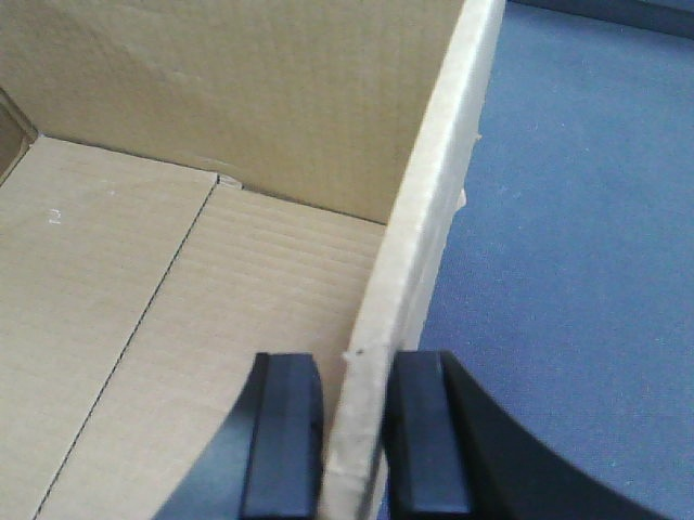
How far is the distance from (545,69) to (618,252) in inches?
11.70

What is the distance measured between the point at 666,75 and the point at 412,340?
2.454 ft

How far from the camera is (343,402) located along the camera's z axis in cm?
9.2

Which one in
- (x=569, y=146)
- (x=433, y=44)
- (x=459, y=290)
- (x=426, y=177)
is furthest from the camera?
(x=569, y=146)

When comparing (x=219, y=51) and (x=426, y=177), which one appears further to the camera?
(x=219, y=51)

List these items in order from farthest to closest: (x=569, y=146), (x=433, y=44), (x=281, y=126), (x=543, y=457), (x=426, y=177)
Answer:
(x=569, y=146) → (x=281, y=126) → (x=433, y=44) → (x=426, y=177) → (x=543, y=457)

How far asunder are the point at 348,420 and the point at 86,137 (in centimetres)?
34.8

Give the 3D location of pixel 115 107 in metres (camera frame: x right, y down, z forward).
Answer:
(-0.143, -0.084, 0.335)

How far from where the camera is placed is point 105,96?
1.085 ft

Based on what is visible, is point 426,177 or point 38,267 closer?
point 426,177

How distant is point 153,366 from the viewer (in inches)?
11.72

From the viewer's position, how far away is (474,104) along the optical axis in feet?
0.471

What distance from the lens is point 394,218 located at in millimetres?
106

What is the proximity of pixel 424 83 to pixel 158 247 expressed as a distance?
197 millimetres

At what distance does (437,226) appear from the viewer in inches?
5.08

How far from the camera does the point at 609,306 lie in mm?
498

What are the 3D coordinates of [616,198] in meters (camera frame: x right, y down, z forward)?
(0.289, -0.047, 0.580)

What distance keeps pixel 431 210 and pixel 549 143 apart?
57.8 centimetres

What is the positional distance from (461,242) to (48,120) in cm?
36.4

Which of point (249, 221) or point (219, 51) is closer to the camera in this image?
point (219, 51)

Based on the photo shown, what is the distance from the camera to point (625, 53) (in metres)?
0.735

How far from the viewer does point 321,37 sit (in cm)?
23.8

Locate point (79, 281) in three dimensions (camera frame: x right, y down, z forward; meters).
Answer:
(-0.161, 0.024, 0.327)
